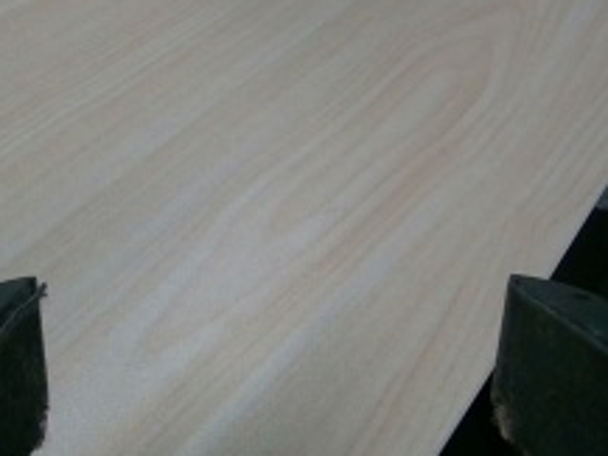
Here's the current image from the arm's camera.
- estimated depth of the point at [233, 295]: 6.1 inches.
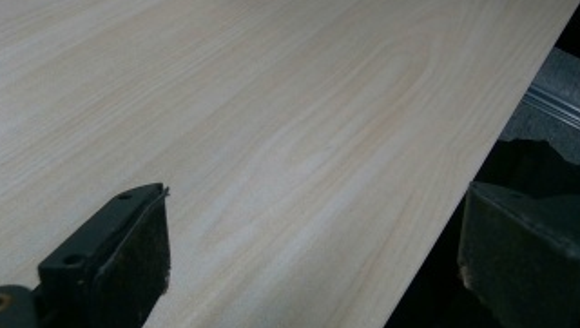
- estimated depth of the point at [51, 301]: 2.5 inches.
